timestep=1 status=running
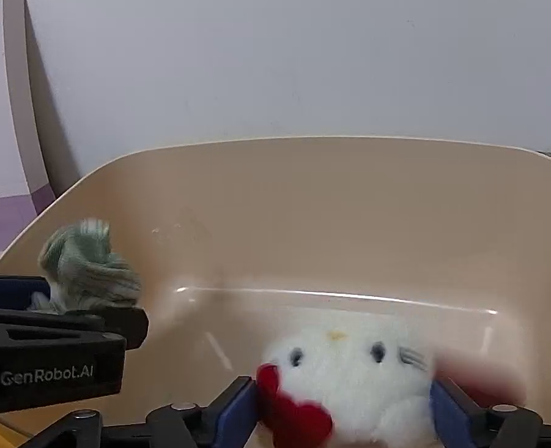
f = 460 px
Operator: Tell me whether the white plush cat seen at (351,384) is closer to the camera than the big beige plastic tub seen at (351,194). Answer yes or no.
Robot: yes
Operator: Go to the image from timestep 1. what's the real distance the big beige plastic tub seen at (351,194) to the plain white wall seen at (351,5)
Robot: 274 millimeters
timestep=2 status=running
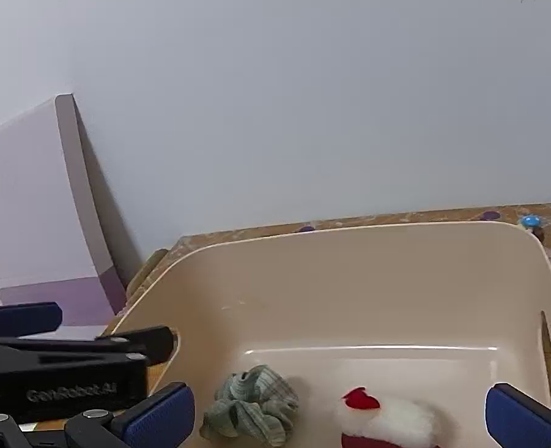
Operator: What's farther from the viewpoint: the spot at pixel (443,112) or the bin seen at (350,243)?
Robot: the spot at pixel (443,112)
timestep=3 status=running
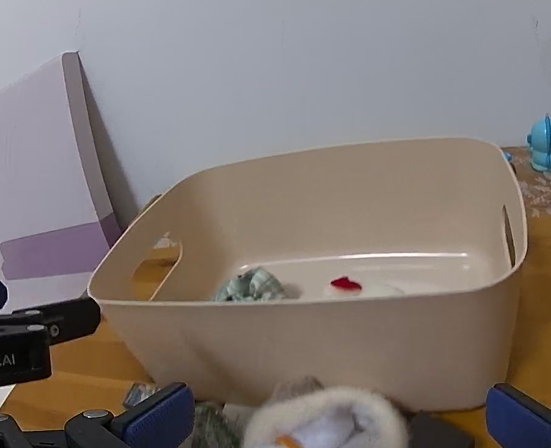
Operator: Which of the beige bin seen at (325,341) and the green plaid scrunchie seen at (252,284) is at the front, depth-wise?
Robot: the beige bin
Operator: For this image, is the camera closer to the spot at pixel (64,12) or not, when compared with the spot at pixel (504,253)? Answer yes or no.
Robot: no
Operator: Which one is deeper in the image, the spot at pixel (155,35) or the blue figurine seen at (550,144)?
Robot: the spot at pixel (155,35)
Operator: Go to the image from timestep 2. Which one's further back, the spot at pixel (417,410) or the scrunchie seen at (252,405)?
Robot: the scrunchie seen at (252,405)
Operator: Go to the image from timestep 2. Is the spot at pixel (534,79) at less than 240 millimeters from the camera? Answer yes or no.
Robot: no
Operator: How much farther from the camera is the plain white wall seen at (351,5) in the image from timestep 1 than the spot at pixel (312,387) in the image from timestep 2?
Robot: 73 millimeters
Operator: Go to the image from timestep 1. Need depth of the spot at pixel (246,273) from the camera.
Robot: 332 millimeters
